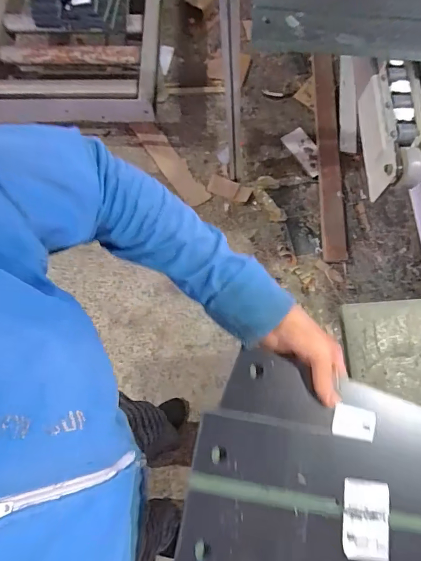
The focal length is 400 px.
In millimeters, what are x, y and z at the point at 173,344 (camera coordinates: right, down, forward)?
(-129, 226, 1403)

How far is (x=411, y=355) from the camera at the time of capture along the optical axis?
49.0 cm

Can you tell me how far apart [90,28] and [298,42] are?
1.197 m

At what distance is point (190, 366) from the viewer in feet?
4.536

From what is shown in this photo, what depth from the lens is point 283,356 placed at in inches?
16.36

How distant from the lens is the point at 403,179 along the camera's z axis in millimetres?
561

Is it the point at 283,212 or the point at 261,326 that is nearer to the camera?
the point at 261,326

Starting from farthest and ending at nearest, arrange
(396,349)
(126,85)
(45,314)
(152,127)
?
(152,127), (126,85), (396,349), (45,314)

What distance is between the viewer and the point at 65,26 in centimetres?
147.9

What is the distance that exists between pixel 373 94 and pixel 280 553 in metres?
0.633

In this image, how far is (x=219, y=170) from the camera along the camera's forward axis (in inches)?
63.06

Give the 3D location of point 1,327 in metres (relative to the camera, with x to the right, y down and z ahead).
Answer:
(-0.120, 0.027, 0.232)

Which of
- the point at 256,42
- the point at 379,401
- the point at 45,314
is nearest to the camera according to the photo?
the point at 45,314

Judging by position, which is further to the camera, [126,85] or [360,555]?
[126,85]

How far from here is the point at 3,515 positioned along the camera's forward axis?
0.624ft

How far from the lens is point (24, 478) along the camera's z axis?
20.7 centimetres

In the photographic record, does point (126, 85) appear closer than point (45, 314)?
No

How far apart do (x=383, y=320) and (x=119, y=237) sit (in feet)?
1.132

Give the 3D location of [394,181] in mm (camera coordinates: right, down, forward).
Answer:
(269, -144, 566)

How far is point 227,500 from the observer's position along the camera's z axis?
1.190ft

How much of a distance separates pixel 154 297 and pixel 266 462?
1.108 metres

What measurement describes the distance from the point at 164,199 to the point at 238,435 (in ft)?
0.793

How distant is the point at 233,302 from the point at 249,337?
0.041m
